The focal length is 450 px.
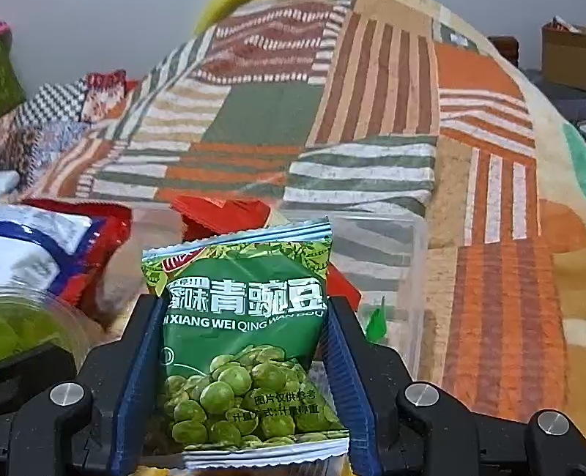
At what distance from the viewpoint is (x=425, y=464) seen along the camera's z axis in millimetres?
65

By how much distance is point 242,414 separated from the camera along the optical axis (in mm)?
91

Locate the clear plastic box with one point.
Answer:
(387, 271)

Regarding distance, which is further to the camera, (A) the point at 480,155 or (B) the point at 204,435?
(A) the point at 480,155

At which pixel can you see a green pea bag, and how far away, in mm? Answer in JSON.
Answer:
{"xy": [244, 335], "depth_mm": 107}

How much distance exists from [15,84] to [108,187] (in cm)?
156.6

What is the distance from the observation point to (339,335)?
0.345ft

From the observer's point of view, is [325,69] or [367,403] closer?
[367,403]

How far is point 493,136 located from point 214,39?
1.343ft

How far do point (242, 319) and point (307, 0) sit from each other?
60.5 centimetres

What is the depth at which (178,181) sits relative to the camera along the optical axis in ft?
1.313

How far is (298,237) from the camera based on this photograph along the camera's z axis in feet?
0.424

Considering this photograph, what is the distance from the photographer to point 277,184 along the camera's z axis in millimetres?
376

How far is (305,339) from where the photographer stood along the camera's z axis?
4.35 inches

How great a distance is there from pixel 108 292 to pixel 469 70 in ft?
1.501

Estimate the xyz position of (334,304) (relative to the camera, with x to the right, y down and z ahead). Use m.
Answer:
(0.011, 0.017, 0.116)

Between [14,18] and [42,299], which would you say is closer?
[42,299]

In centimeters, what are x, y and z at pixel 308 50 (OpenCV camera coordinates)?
(2.3, -22.3, 51.1)

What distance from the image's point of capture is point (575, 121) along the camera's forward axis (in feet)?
3.823
